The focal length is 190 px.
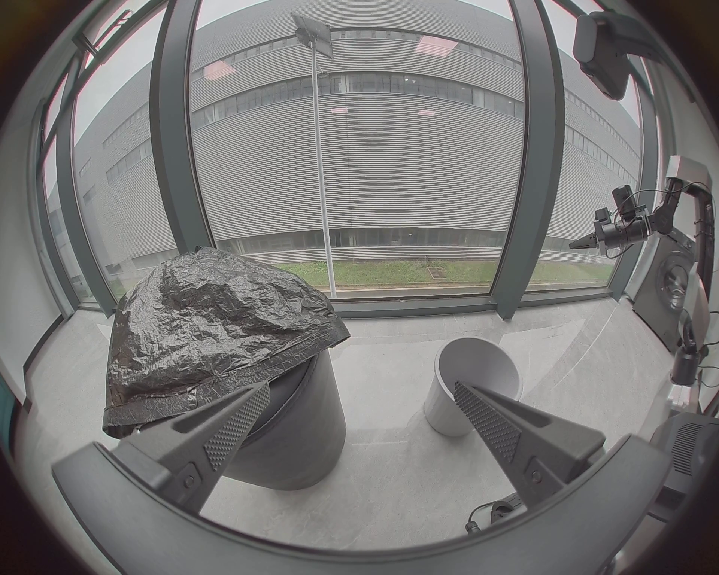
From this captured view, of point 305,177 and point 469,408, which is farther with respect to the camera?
point 305,177

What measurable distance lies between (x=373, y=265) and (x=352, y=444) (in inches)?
26.86

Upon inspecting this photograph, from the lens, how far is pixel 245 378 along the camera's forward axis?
16.7cm

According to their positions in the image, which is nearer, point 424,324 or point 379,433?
point 379,433

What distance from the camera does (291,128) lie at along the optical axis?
555 mm

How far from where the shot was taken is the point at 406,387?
2.004 ft

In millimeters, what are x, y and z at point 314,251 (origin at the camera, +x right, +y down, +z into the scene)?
(-197, -159, 820)

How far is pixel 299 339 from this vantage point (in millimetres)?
196

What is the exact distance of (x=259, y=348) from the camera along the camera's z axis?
19.0cm

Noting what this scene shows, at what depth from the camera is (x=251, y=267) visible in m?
0.262

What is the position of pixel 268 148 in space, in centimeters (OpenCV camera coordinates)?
(-34.0, -52.2, 58.6)

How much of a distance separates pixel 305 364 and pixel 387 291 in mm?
756

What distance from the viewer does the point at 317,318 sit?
0.220 m

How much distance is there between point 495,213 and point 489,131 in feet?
1.162

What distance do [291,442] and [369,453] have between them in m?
0.381

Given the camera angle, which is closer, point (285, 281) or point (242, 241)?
point (285, 281)

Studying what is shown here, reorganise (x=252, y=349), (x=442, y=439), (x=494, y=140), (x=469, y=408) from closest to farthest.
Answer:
(x=469, y=408) < (x=252, y=349) < (x=442, y=439) < (x=494, y=140)

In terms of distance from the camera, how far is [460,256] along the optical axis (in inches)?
33.28

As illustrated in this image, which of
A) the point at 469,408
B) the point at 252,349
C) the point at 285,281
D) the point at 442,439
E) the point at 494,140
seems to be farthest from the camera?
the point at 494,140

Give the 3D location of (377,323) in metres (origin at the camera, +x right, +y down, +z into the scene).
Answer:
(0.082, 0.160, 0.880)

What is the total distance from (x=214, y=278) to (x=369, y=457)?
0.567 m

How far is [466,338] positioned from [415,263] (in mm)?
457

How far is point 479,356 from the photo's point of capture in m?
0.486
